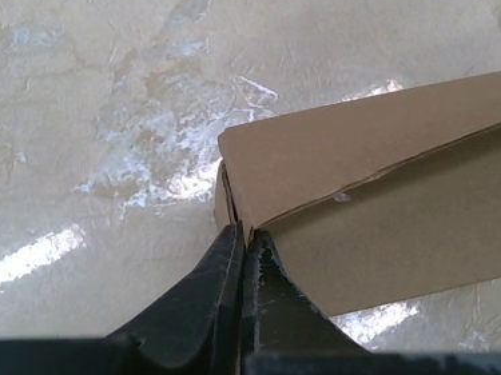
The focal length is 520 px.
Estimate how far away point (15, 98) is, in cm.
23.9
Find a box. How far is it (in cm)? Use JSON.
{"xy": [430, 188], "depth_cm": 16.2}
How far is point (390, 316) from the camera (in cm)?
24.5
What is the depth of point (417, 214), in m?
0.16
